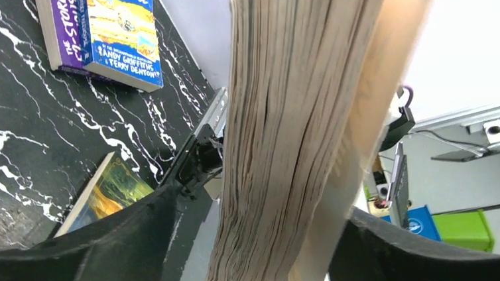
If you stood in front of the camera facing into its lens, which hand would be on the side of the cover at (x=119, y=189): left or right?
right
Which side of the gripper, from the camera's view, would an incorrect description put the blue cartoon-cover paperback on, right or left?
right
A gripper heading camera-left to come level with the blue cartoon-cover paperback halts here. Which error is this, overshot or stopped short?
stopped short
